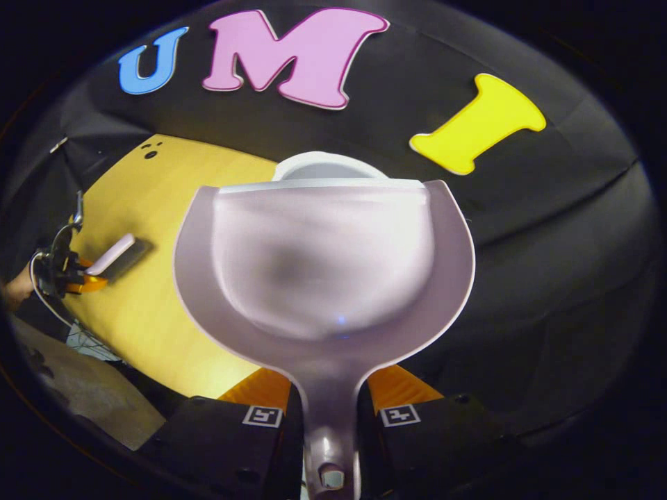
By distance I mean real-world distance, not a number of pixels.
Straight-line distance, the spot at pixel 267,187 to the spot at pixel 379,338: 15.8 centimeters.
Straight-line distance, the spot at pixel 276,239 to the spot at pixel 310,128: 43.3 centimeters.
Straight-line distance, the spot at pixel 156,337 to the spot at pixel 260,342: 38.8 centimeters.
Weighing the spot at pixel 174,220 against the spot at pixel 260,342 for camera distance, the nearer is the spot at pixel 260,342.
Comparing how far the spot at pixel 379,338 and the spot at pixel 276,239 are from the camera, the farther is the spot at pixel 276,239.
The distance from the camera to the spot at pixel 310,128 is 46.4 centimeters.
